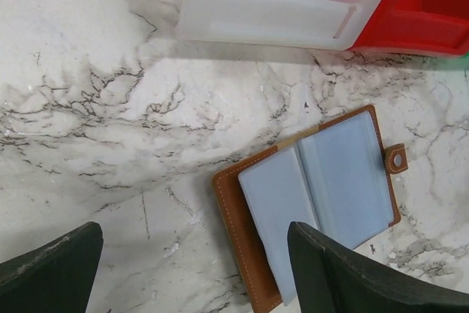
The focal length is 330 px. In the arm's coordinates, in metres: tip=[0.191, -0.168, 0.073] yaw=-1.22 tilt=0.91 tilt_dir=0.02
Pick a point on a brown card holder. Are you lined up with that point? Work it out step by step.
Brown card holder: pixel (260, 283)
Going straight down, the gripper lands at: (160, 216)
Error right in the picture ≈ 0.062 m
Error up in the picture ≈ -0.045 m
Picture right, in the arm's axes = (cos(yaw), sin(yaw)) = (cos(-1.22), sin(-1.22)) = (0.344, -0.939)
Picture up, in the arm's axes = (-sin(yaw), cos(yaw)) = (0.939, 0.344)
Move = error right * picture right + error up * picture up = 0.062 * (0.344, -0.939) + (-0.045) * (0.939, 0.344) = (-0.021, -0.074) m
New position = tip + move = (0.191, -0.168) + (-0.021, -0.074) = (0.170, -0.242) m
Length of the move = sqrt((-0.021)^2 + (-0.074)^2) = 0.077 m
Lined up (within 0.02 m)? 0.077 >= 0.02, so no
